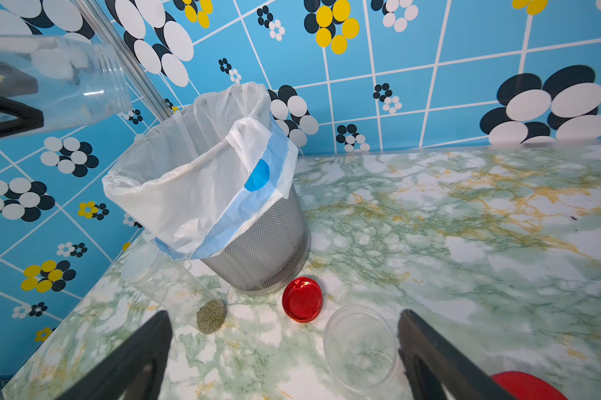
Q: Should the robot move its gripper left or right to get away from the white bag at x=199, y=178? Format: JSON
A: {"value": "right"}
Q: Express, in the camera's frame, the shift needed to bring the red lid at x=301, y=298 to the location of the white bag at x=199, y=178: left/right, up/down, forward/back. (in cm) Count right and up and forward as positive. Format: JSON
A: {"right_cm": -11.8, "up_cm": 17.5, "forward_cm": -13.9}
